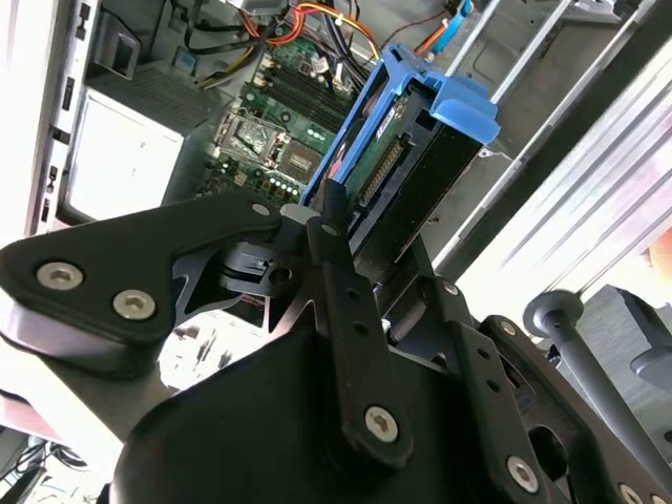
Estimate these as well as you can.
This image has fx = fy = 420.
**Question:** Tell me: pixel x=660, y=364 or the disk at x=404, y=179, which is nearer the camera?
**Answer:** The disk at x=404, y=179.

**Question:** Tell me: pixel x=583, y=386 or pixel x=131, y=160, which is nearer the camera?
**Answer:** Pixel x=131, y=160.

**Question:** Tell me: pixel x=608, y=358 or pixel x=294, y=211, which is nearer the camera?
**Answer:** Pixel x=294, y=211.

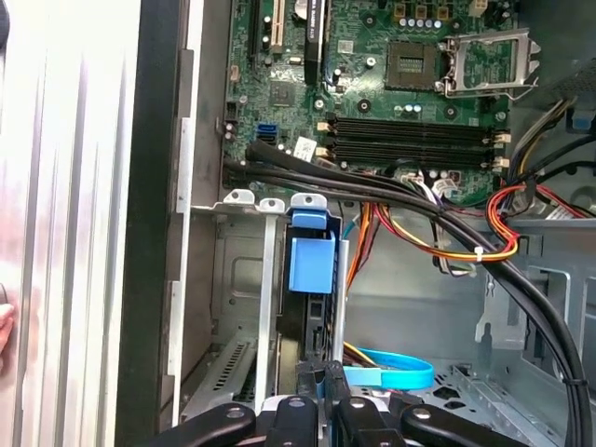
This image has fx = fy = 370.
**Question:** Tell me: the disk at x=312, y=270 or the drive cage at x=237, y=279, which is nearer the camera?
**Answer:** The disk.

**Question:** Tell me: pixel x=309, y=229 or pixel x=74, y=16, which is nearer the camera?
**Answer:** Pixel x=309, y=229.

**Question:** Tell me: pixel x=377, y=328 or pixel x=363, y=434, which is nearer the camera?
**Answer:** Pixel x=363, y=434.

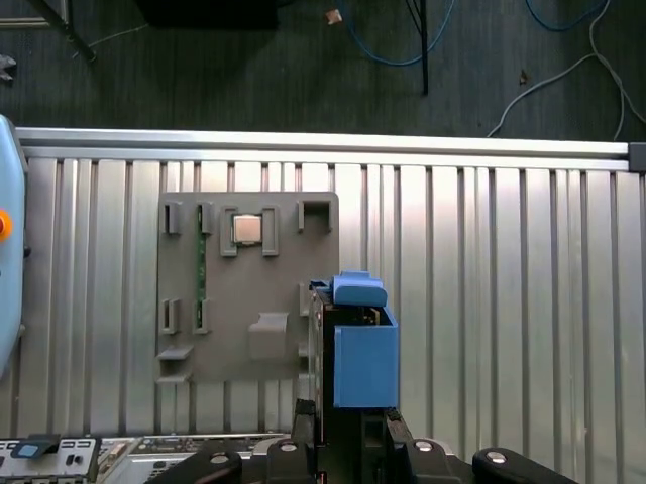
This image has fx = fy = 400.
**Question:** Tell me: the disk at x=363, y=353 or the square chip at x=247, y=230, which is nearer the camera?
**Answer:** The disk.

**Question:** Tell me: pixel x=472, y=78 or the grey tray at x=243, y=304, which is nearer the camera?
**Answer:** The grey tray at x=243, y=304.

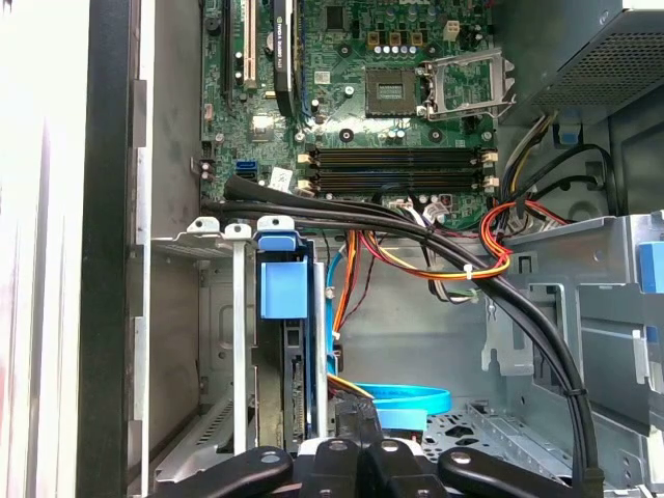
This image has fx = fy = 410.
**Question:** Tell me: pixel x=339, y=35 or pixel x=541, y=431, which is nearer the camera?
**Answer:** Pixel x=541, y=431.

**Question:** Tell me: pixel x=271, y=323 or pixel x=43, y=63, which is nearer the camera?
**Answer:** Pixel x=271, y=323.

